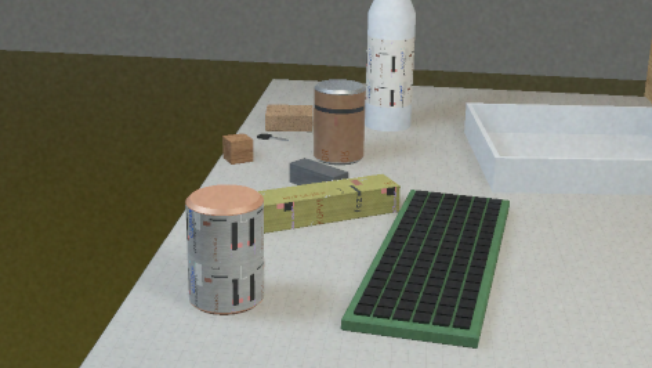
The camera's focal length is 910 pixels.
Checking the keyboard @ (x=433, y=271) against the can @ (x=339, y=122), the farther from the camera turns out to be the can.
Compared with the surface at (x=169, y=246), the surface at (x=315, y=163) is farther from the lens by 19 cm.
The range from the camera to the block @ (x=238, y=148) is 131 cm.
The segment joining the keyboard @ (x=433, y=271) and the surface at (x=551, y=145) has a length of 54 cm.
